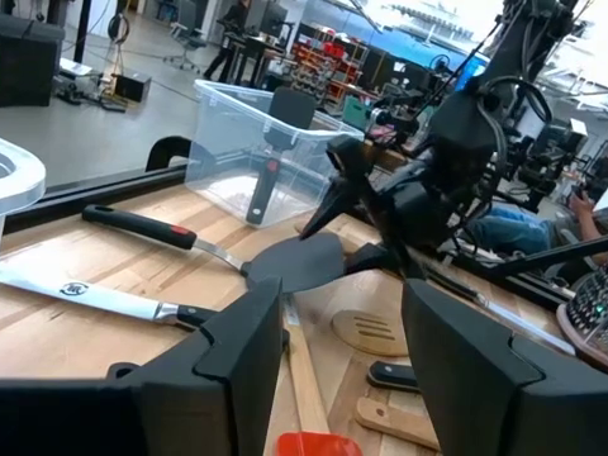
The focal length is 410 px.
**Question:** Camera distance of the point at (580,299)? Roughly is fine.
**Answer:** I'd estimate 26 in.

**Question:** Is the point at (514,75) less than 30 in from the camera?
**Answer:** Yes

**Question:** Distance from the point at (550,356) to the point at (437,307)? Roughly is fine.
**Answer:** My estimate is 1 in.

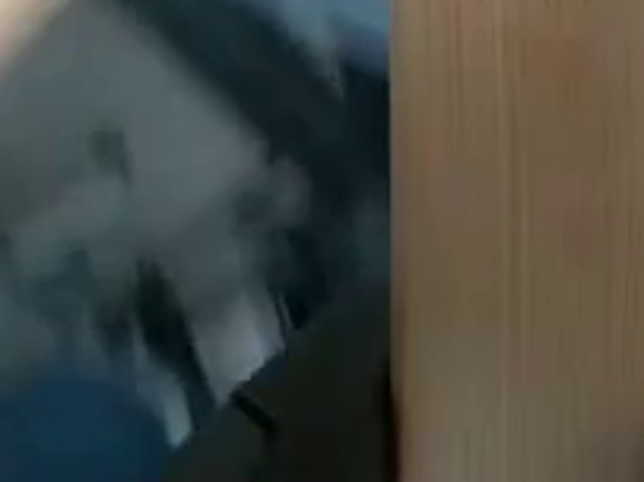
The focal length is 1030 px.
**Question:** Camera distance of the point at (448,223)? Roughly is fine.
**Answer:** I'd estimate 3 in.

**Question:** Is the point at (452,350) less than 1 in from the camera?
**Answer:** No

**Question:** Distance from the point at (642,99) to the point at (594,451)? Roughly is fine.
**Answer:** My estimate is 1 in.

